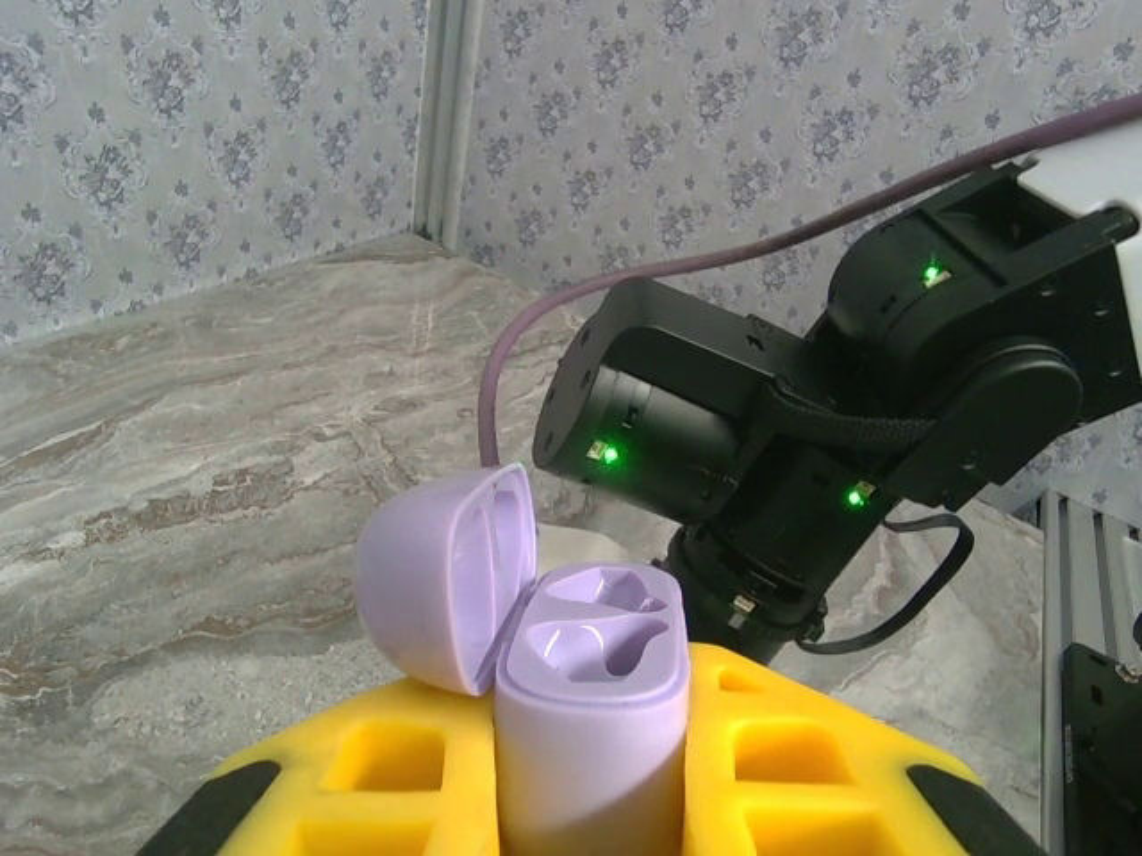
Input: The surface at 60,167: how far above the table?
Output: It's 108mm up.
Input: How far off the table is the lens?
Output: It's 322mm up.
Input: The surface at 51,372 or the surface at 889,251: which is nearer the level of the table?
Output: The surface at 51,372 is lower.
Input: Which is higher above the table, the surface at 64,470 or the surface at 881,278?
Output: The surface at 881,278 is higher.
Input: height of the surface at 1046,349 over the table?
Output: It's 262mm up.
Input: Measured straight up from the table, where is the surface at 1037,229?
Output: It's 285mm up.
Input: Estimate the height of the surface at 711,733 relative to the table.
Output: Its height is 264mm.
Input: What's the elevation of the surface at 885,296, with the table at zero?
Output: Its height is 261mm.
